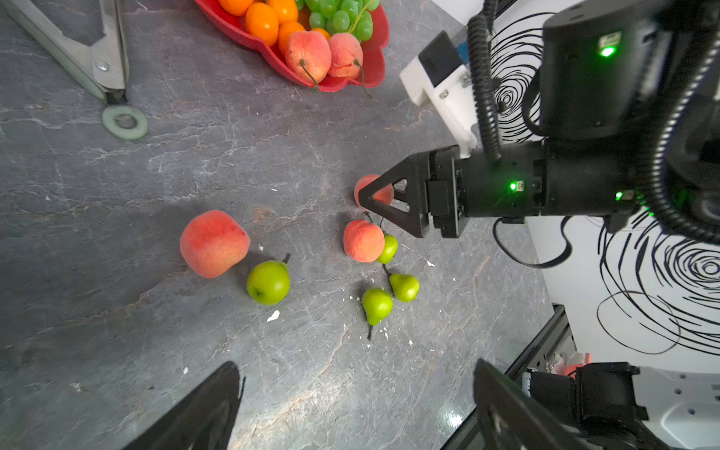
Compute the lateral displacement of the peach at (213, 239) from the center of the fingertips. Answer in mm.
Estimate: 91 millimetres left.
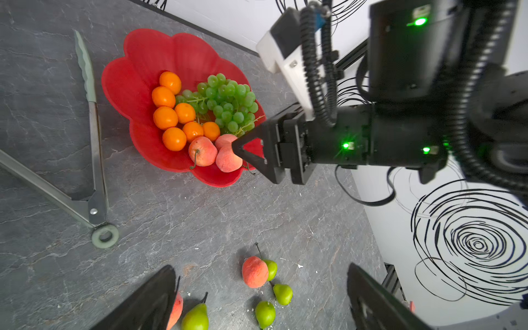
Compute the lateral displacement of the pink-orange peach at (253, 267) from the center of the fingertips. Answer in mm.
Estimate: 10 millimetres left.
